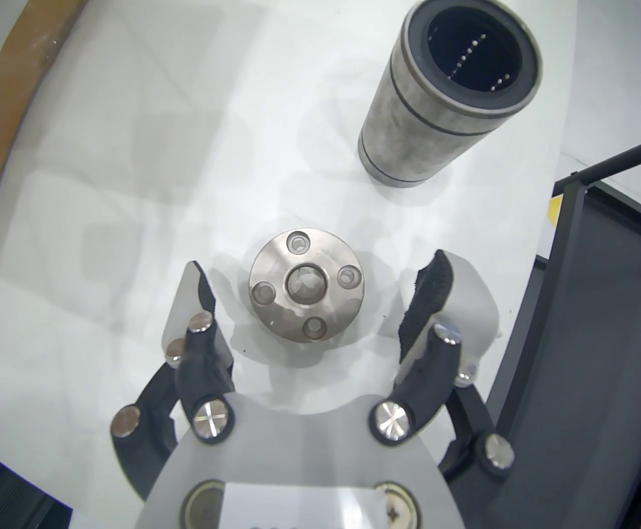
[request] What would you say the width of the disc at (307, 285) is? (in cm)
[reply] approximately 5.6 centimeters
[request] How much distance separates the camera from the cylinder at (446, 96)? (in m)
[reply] approximately 0.071 meters
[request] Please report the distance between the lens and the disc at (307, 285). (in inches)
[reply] approximately 4.8 inches
